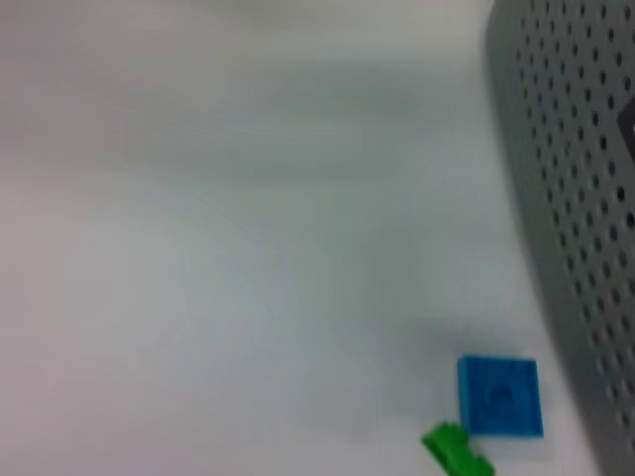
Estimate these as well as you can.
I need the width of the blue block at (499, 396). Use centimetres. 3.3 centimetres
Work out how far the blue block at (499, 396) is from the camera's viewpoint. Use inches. 10.0 inches
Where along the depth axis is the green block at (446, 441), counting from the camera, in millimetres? 237 millimetres
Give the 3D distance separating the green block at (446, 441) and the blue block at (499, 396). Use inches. 1.3 inches
